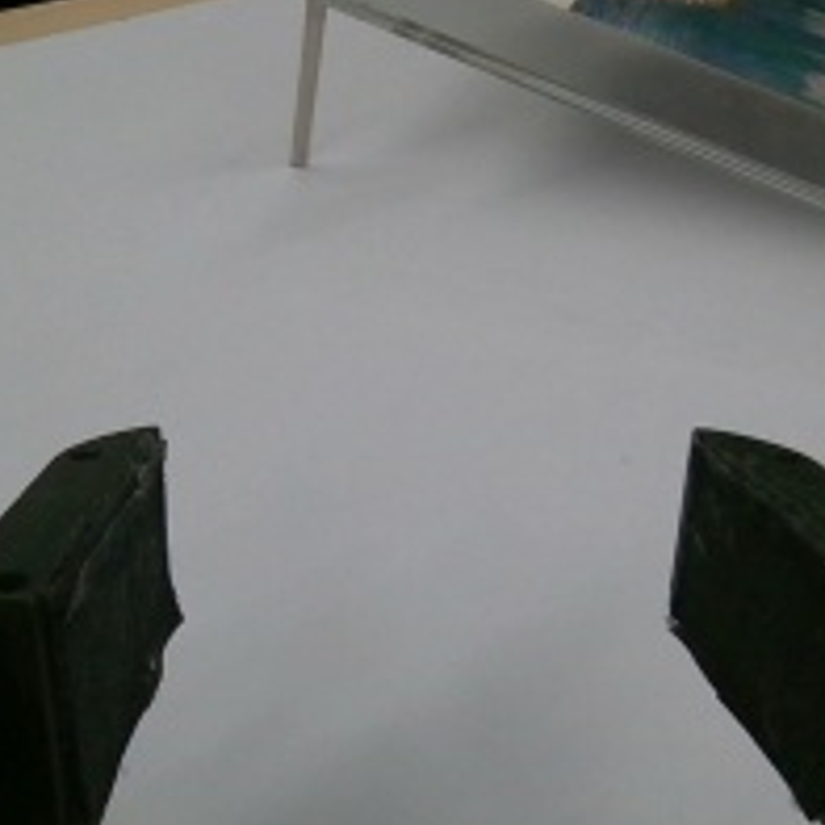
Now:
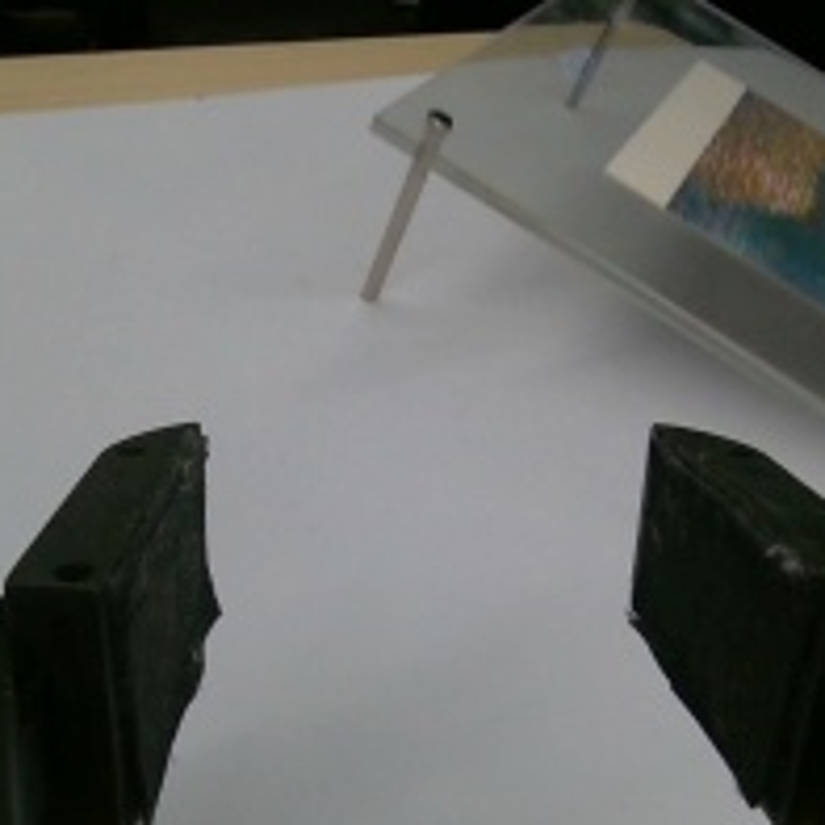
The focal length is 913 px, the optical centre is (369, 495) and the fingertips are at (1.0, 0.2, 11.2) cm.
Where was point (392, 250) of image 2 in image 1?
[309, 111]
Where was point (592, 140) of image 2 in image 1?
out of view
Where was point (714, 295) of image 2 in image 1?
[638, 88]
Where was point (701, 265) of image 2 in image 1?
[620, 63]
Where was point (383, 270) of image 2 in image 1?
[305, 134]
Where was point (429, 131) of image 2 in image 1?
out of view
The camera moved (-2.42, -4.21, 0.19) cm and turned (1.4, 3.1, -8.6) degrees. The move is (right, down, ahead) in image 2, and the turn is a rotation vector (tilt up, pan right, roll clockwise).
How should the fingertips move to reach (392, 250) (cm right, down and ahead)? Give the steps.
Same point in image 1: (309, 111)
Lens distortion: small
Without the rotation = (309, 111) rotated by (-1.4, -3.1, 8.6) degrees = (316, 127)
Shift in y = 127 − 250 = -123 px
Pixels from centre = 127 − 495 = -368 px
Depth = (focal length × move down − pixels from centre × move ahead) / shift = (913 × (-4.21) − (-368) × 0.19) / (-123) = (-3843.73 − (-69.92)) / (-123) = -3773.81 / (-123) = 30.7 cm
Right of the camera = (x − centre x) × depth / focal length = (392 − 369) × 30.7 / 913 = 0.8 cm
Down from the camera = (y − centre y) × depth / focal length = (250 − 495) × 30.7 / 913 = -8.2 cm
Offset = (right, down, depth) − fingertips = (0.8, -8.2, 30.7) − (1.0, 0.2, 11.2) = (-0.2, -8.4, 19.5) cm
Between the fingers? no
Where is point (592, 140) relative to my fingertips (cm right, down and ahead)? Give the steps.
Same point in image 1: out of view, so can't triangulate
Estimated depth ≈ 28.9 cm
Right of the camera = (x − centre x) × depth / focal length = (592 − 369) × 28.9 / 913 = 7.1 cm
Down from the camera = (y − centre y) × depth / focal length = (140 − 495) × 28.9 / 913 = -11.2 cm
Offset = (right, down, depth) − fingertips = (7.1, -11.2, 28.9) − (1.0, 0.2, 11.2) = (6.1, -11.4, 17.7) cm
Between the fingers? no
